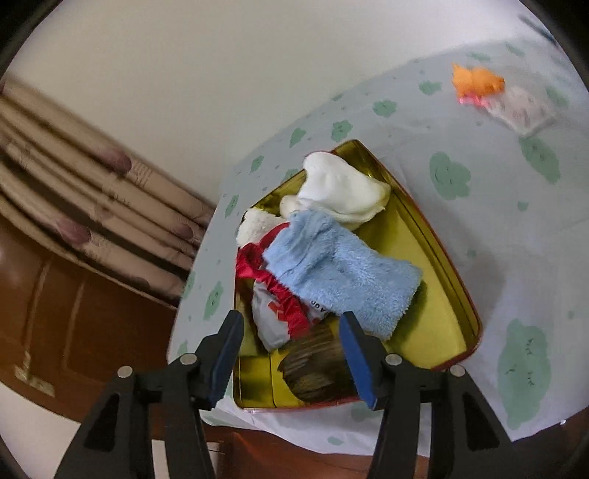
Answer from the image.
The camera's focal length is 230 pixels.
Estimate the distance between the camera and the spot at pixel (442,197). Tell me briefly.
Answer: About 17 centimetres.
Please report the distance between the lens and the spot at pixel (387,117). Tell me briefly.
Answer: Roughly 28 centimetres.
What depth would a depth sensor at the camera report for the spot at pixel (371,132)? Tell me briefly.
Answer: It's 29 centimetres away.
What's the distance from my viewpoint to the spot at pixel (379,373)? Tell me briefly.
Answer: 7 centimetres or so.
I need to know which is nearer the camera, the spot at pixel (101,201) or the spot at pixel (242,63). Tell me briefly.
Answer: Closer: the spot at pixel (242,63)
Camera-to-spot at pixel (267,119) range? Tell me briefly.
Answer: Roughly 53 centimetres.
